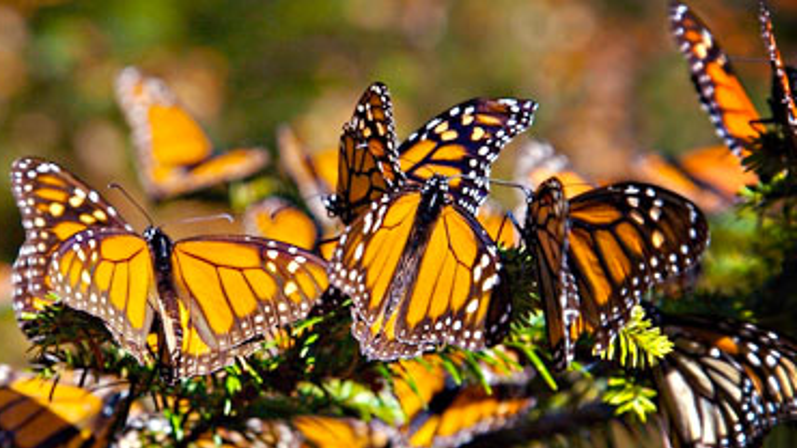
Query: If you measured the monarch butterfly @ <158, 276> with a tape, what would you get along its longest side? Tell me briefly.
Result: around 8.6 cm
Query: distance camera the monarch butterfly @ <158, 276>
Tell me briefly.
Result: That's 49.4 cm.
